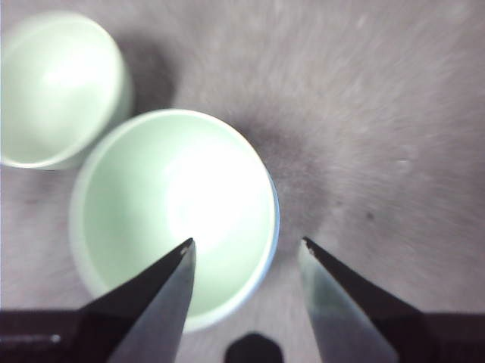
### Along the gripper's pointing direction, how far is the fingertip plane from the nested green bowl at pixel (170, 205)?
0.130 meters

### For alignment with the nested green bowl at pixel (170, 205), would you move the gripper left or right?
left

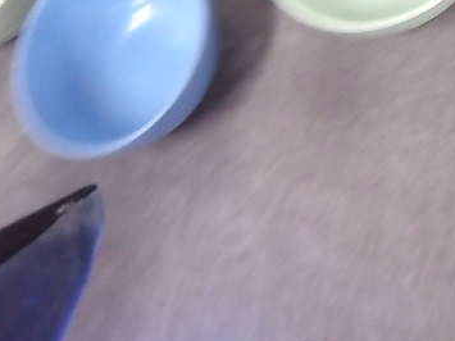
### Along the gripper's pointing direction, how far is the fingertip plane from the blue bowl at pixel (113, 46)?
0.278 meters

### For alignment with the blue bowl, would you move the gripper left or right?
left

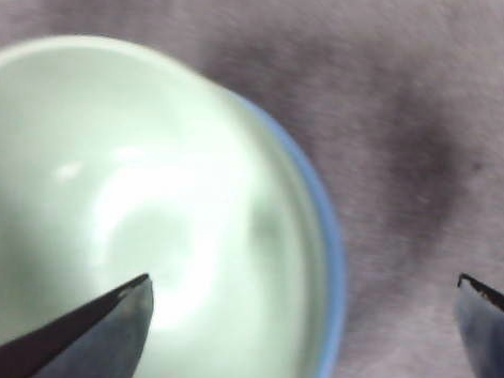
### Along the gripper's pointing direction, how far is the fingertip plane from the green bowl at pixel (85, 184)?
0.060 meters

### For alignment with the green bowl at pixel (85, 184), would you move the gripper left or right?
left

